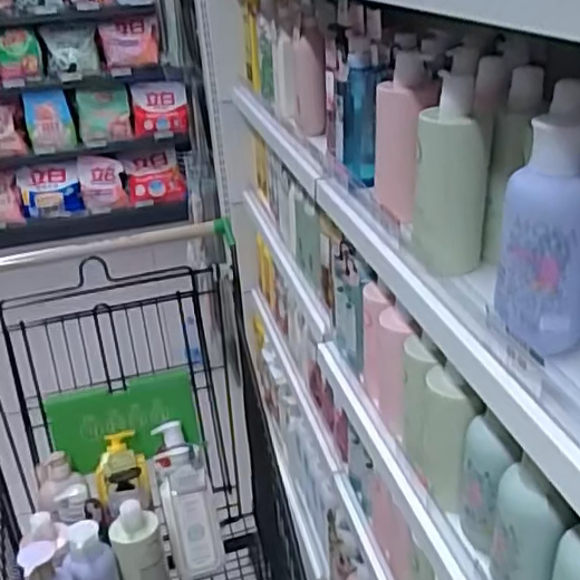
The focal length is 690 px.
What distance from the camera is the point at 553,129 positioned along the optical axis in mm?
547

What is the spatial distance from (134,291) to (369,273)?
426 millimetres

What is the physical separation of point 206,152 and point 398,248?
5.092ft

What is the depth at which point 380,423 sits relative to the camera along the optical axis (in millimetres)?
1005

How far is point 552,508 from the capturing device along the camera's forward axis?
651 millimetres

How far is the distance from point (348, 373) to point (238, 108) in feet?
2.85

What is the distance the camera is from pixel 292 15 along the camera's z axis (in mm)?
1312

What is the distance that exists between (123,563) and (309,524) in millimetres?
601

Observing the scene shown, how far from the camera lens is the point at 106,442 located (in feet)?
4.02

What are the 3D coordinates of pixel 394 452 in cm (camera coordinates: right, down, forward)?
(14.4, 22.4, 95.6)

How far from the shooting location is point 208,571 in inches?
47.45

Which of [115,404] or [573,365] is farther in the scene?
[115,404]

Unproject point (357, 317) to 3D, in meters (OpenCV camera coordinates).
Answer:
(0.104, 0.042, 1.070)

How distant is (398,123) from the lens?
2.896 feet

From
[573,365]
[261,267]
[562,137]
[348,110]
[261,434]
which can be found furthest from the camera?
[261,267]

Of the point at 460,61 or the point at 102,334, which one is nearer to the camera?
the point at 460,61

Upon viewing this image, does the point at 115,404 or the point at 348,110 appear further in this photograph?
the point at 115,404

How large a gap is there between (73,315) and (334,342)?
448 mm

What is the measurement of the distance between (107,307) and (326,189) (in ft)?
1.41

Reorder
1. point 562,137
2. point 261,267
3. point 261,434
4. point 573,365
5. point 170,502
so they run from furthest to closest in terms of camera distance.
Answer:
point 261,267 > point 261,434 > point 170,502 > point 573,365 > point 562,137

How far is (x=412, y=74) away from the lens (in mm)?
875

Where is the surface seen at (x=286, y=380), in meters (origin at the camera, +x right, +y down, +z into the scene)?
(-0.010, 0.228, 1.742)

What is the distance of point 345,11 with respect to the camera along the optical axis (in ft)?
3.65
